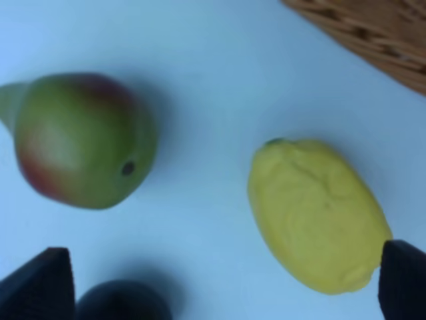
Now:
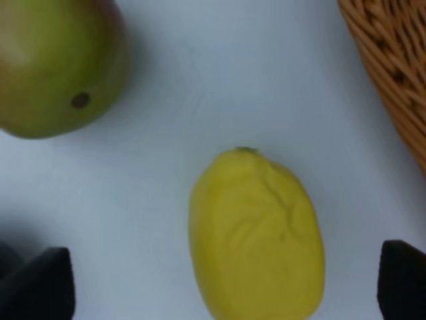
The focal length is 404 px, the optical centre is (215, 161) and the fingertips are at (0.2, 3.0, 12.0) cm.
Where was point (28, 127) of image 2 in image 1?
[98, 203]
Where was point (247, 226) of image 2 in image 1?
[294, 208]
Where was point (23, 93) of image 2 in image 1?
[81, 185]
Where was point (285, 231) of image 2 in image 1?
[327, 199]
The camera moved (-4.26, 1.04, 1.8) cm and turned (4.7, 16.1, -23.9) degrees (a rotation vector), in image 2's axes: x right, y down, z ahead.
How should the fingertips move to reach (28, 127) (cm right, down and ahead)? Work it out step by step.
Same point in image 1: (98, 203)
Lens distortion: small
With the camera's turn undone = (98, 203) rotated by (-4.7, -16.1, 23.9) degrees = (-54, 160)
Parallax in x = -54 - 28 = -82 px
Pixels from centre = -54 - 215 = -269 px
Depth = (focal length * move right - pixels from centre * move ahead) / parallax = (404 * (-4.26) - (-269) * 1.8) / (-82) = (-1721.04 - (-484.2)) / (-82) = -1236.84 / (-82) = 15.1 cm
Right of the camera = (x - centre x) * depth / focal length = (28 - 215) * 15.1 / 404 = -7.0 cm
Down from the camera = (y - centre y) * depth / focal length = (127 - 161) * 15.1 / 404 = -1.3 cm
From the fingertips = (right, down, depth) - fingertips = (-7.0, -1.3, 15.1) - (0.2, 3.0, 12.0) = (-7.2, -4.3, 3.1) cm
If I closed now, would that point be between the fingertips? no
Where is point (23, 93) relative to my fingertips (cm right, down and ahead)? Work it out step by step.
Same point in image 1: (81, 185)
Lens distortion: small
With the camera's turn undone = (81, 185) rotated by (-4.7, -16.1, 23.9) degrees = (-65, 133)
Parallax in x = -65 - 23 = -88 px
Pixels from centre = -65 - 215 = -280 px
Depth = (focal length * move right - pixels from centre * move ahead) / parallax = (404 * (-4.26) - (-280) * 1.8) / (-88) = (-1721.04 - (-504)) / (-88) = -1217.04 / (-88) = 13.8 cm
Right of the camera = (x - centre x) * depth / focal length = (23 - 215) * 13.8 / 404 = -6.6 cm
Down from the camera = (y - centre y) * depth / focal length = (93 - 161) * 13.8 / 404 = -2.3 cm
From the fingertips = (right, down, depth) - fingertips = (-6.6, -2.3, 13.8) - (0.2, 3.0, 12.0) = (-6.8, -5.3, 1.8) cm
If I closed now, would that point be between the fingertips? no
